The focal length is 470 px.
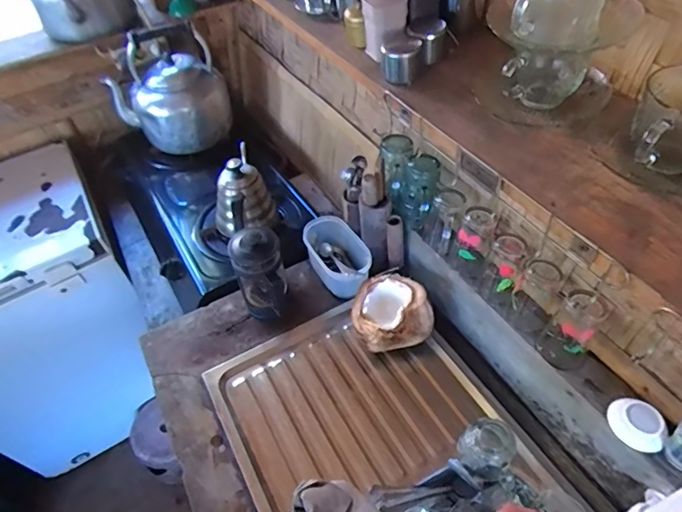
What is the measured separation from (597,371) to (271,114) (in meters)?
1.192

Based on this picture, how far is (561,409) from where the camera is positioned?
0.681 m

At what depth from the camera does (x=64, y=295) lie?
118.4cm

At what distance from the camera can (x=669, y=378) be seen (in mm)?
608

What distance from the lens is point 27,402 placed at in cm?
135.1

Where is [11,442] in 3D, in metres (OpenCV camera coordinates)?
(-1.007, 0.571, 1.422)

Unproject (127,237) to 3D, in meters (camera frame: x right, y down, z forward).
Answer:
(-0.578, -0.051, 1.263)

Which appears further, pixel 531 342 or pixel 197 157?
pixel 197 157

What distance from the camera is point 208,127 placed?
1.238 m

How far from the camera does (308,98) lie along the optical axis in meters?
1.187

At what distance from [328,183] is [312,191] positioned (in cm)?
4.8

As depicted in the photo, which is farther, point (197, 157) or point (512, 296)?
point (197, 157)

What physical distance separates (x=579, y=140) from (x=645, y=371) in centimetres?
35.3

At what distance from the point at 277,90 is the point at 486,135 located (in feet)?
3.264

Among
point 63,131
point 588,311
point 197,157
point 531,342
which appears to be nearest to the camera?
point 588,311

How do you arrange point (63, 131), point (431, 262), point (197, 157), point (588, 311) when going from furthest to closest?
point (63, 131) → point (197, 157) → point (431, 262) → point (588, 311)

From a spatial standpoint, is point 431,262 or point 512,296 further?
point 431,262

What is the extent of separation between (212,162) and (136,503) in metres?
1.137

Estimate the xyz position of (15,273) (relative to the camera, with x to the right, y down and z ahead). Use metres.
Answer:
(-0.760, 0.040, 1.086)

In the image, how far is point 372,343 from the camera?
2.555ft

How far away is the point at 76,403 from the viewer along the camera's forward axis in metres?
1.443

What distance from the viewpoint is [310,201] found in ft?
3.936

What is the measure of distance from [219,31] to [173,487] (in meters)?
1.481
